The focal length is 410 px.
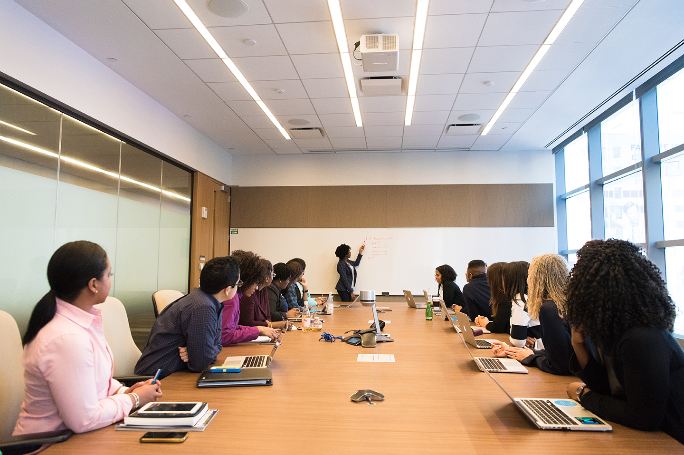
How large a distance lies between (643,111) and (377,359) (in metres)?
4.65

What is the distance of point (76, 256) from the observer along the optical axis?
150cm

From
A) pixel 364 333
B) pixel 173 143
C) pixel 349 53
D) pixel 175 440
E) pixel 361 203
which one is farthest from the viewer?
pixel 361 203

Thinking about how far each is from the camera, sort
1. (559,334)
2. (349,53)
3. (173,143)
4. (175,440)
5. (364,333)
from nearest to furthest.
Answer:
(175,440)
(559,334)
(364,333)
(349,53)
(173,143)

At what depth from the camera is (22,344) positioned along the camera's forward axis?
4.95 ft

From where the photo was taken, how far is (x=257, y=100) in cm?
528

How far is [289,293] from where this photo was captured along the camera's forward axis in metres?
4.93

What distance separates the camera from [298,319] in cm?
405

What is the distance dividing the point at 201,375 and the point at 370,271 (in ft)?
19.0

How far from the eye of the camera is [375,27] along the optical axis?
3697 mm

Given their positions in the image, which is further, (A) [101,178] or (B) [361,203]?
(B) [361,203]

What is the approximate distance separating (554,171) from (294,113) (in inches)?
194

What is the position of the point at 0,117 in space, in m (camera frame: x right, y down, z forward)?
(-2.76, -0.89, 3.30)

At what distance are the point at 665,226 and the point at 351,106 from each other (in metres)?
4.01

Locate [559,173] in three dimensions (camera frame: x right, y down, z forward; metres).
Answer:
(3.94, -0.97, 7.40)

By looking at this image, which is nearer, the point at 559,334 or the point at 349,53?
the point at 559,334

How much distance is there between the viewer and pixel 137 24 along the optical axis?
3.61 meters

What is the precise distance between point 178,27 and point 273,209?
448 centimetres

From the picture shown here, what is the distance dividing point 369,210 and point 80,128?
189 inches

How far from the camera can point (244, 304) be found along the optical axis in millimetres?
3605

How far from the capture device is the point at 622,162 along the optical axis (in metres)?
5.35

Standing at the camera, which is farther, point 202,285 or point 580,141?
point 580,141

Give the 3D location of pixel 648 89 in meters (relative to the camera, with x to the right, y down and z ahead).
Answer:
(3.56, -1.61, 4.76)
